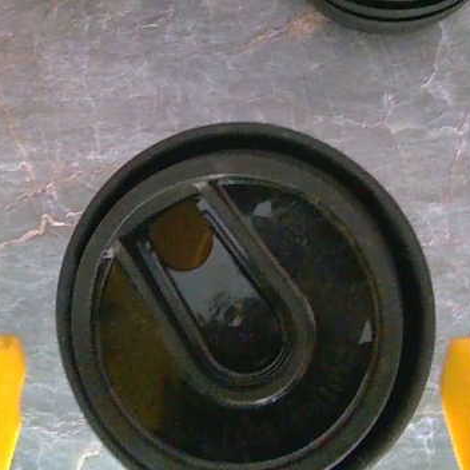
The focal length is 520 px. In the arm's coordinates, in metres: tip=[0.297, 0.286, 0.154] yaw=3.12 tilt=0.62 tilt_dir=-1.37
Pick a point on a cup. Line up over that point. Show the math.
Cup: pixel (245, 311)
Spot straight below the gripper: (250, 341)
Error right in the image: about -0.001 m
Error up in the image: about 0.007 m
Image right, in the arm's axes = (cos(yaw), sin(yaw)) = (cos(3.12), sin(3.12)) = (-1.000, 0.022)
Image up, in the arm's axes = (-sin(yaw), cos(yaw)) = (-0.022, -1.000)
Move = error right * image right + error up * image up = -0.001 * (-1.000, 0.022) + 0.007 * (-0.022, -1.000) = (0.001, -0.007) m
Goal = tip + move = (0.297, 0.286) + (0.001, -0.007) = (0.298, 0.279) m
Distance to move = sqrt(0.001^2 + (-0.007)^2) = 0.007 m
Lined up to begin with (within 0.02 m)? 0.007 < 0.02, so yes
